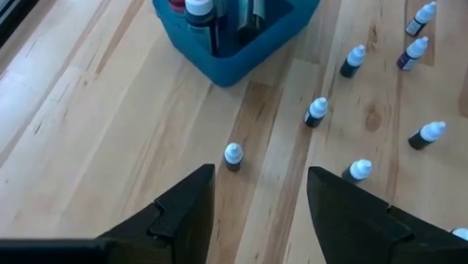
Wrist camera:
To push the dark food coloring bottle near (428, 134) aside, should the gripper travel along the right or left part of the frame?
Right.

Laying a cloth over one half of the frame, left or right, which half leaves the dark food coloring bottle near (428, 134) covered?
Right.

